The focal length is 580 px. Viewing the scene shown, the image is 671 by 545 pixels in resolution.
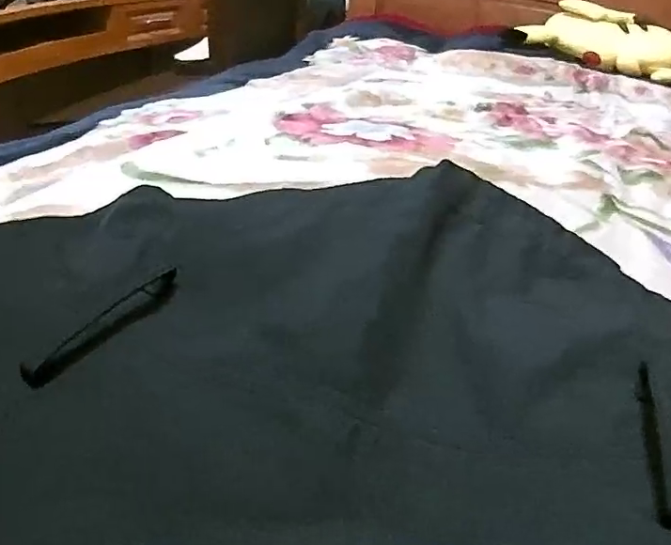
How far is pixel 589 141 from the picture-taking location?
2.582 feet

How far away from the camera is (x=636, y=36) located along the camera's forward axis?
150.9 cm

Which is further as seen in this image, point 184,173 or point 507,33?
point 507,33

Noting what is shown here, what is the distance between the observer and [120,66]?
5.809ft

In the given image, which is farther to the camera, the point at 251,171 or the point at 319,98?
the point at 319,98

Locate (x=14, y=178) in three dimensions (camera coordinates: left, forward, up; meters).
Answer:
(0.352, 0.581, 0.124)

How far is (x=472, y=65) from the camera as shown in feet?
4.810

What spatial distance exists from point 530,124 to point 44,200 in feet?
2.257

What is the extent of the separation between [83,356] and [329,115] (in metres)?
0.627

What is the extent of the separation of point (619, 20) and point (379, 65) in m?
0.822

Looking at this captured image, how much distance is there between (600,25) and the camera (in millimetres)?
1561

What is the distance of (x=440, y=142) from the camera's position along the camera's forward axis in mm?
688

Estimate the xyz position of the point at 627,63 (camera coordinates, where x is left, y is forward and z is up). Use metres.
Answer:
(-0.841, 1.503, 0.665)

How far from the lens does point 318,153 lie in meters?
0.608

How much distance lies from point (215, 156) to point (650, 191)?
467 mm

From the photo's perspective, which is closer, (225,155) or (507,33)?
(225,155)

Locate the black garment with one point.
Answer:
[338,443]

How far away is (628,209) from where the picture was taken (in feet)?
1.656
